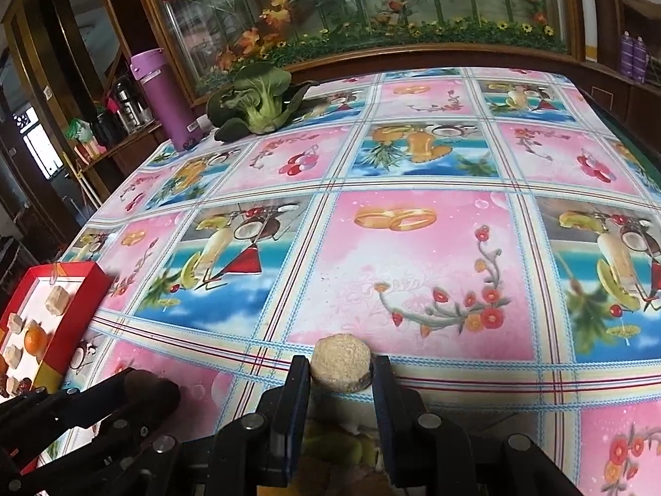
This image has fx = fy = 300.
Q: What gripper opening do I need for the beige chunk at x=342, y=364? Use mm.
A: roughly 24 millimeters
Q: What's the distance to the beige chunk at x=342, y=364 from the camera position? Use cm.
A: Estimated at 11.5 centimeters.
